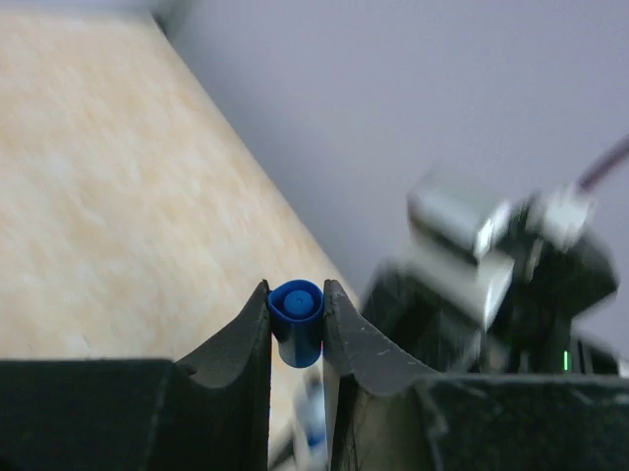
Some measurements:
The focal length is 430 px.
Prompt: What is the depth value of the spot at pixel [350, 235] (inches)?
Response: About 28.4 in.

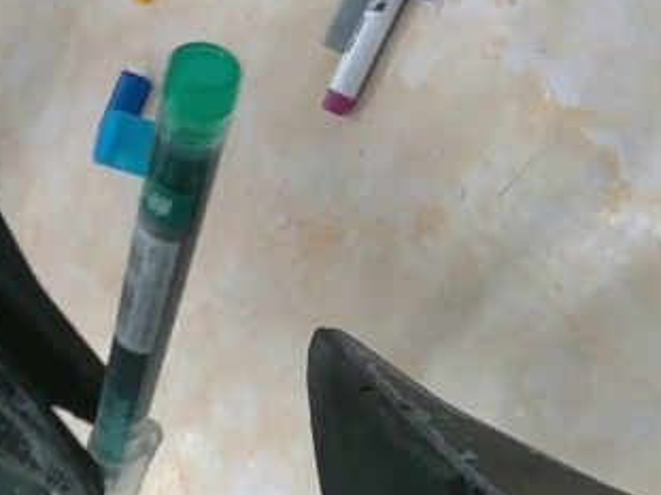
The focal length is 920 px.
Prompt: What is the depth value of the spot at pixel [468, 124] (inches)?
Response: About 11.8 in.

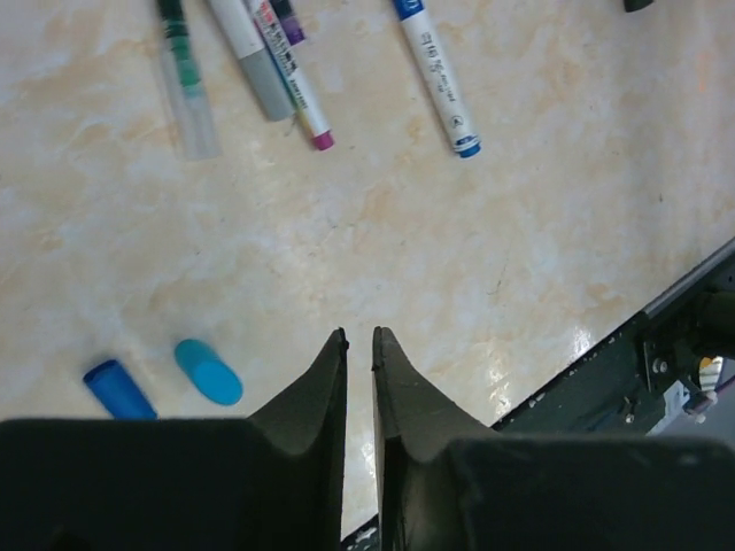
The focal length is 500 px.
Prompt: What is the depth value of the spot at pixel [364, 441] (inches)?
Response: About 11.4 in.

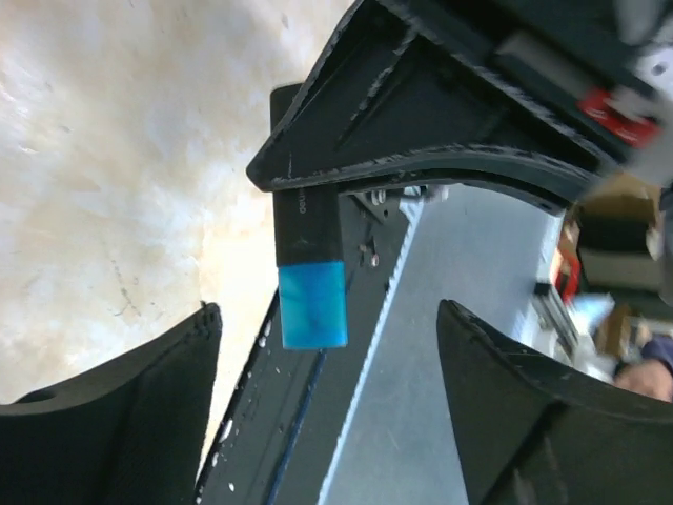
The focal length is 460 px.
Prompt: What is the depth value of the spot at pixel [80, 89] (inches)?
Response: About 8.0 in.

